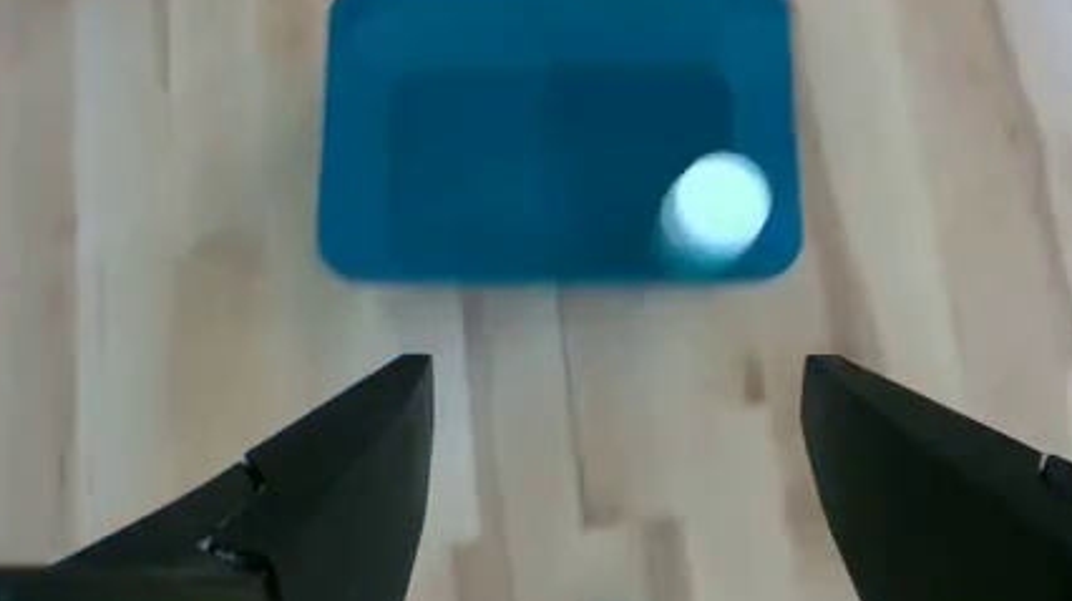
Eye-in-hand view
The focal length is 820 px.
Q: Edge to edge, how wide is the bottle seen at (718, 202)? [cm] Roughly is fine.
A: 5cm
